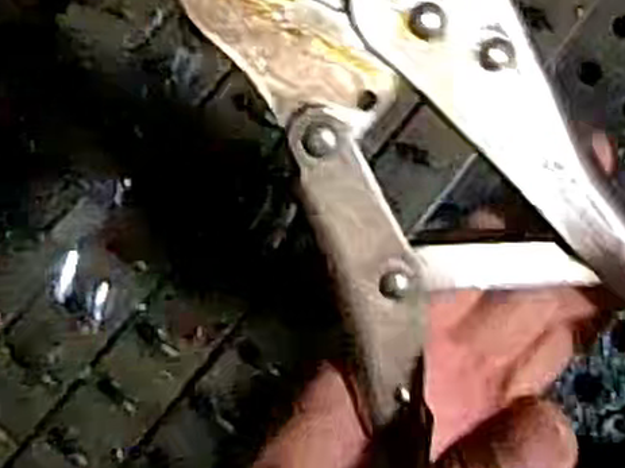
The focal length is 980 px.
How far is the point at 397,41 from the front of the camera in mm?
212

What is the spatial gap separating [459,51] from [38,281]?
55.3cm

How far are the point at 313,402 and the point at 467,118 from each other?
0.079 m

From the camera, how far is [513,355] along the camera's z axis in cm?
29.2

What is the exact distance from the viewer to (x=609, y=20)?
761mm

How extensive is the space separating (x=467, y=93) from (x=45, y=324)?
0.552 meters

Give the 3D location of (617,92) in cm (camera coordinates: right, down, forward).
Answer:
(25.0, -11.6, 77.0)

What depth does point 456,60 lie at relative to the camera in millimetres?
216

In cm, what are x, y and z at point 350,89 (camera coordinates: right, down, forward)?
(0.9, -3.2, 21.6)

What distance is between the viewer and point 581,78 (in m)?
0.771

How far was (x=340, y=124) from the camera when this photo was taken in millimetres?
217

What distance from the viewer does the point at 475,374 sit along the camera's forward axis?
286mm

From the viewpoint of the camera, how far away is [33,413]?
2.356ft

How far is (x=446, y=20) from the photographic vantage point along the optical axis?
21.2cm

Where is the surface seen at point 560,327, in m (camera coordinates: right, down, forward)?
(0.076, 0.029, 0.296)

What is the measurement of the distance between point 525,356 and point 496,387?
0.043ft
